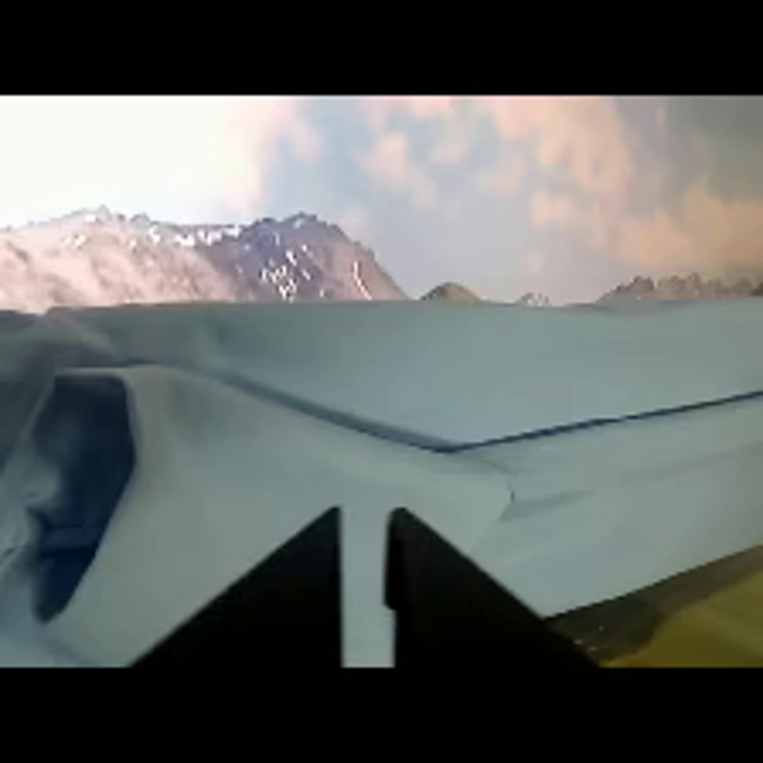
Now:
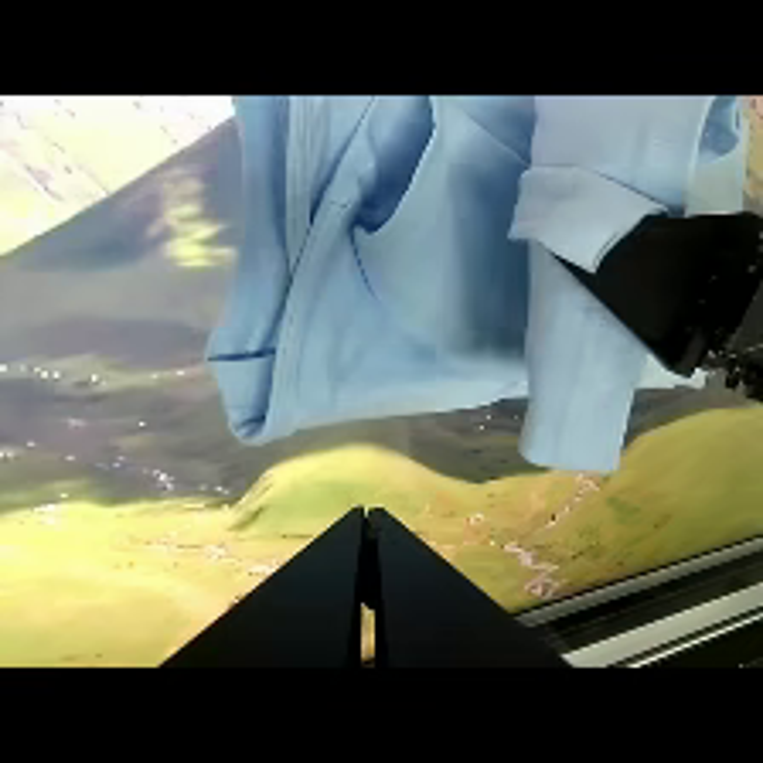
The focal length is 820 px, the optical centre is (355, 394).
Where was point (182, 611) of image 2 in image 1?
out of view
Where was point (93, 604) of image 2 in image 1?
out of view
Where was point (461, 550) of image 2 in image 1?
out of view
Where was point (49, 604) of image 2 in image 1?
out of view
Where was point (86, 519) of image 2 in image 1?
out of view
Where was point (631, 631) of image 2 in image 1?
out of view
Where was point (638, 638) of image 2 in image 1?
out of view
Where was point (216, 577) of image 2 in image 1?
out of view
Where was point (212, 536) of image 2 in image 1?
out of view
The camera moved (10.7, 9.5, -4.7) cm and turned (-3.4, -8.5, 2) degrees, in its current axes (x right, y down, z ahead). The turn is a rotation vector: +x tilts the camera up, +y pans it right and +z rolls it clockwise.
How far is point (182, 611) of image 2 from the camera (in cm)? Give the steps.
In image 1: out of view, so can't triangulate
Estimated depth ≈ 43.5 cm
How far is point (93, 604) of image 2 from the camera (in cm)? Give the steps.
In image 1: out of view, so can't triangulate
Estimated depth ≈ 41.1 cm
